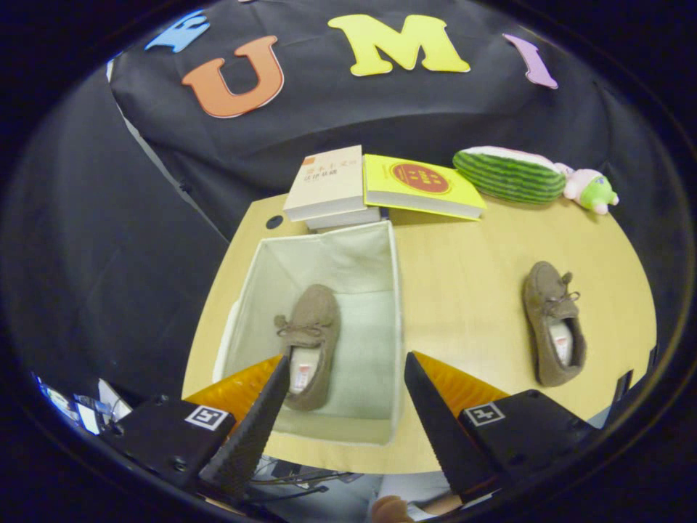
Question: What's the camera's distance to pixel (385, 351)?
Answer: 343 millimeters.

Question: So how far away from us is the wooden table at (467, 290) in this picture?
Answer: 374 millimeters.

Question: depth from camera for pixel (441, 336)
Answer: 337 millimeters.

